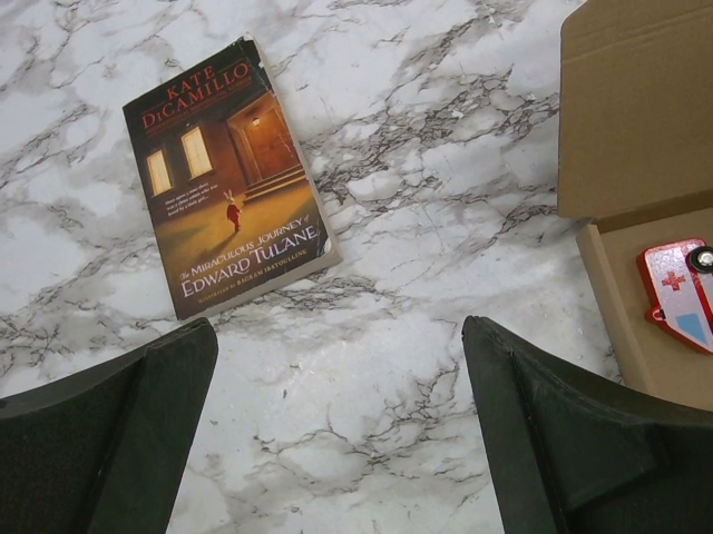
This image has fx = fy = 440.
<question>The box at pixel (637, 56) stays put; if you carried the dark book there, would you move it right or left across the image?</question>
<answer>right</answer>
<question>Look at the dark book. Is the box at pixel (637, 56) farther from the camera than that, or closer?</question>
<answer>closer</answer>
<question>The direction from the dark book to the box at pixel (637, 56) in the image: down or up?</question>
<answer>up</answer>
